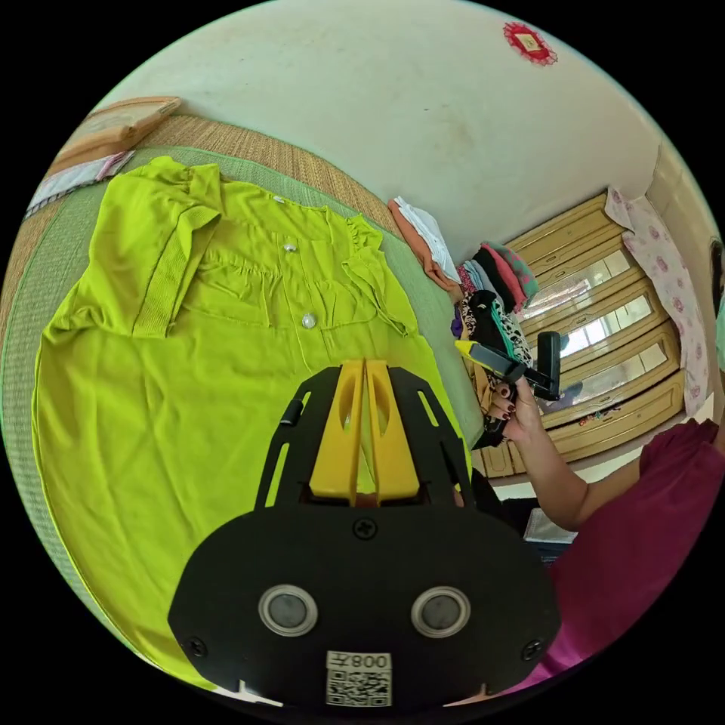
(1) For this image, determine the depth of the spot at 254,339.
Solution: 8.8in
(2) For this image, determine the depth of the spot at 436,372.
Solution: 17.8in
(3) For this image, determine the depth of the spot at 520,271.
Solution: 40.0in
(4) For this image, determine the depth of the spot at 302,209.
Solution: 14.6in
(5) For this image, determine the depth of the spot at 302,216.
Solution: 14.3in
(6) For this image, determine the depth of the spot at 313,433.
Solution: 3.1in
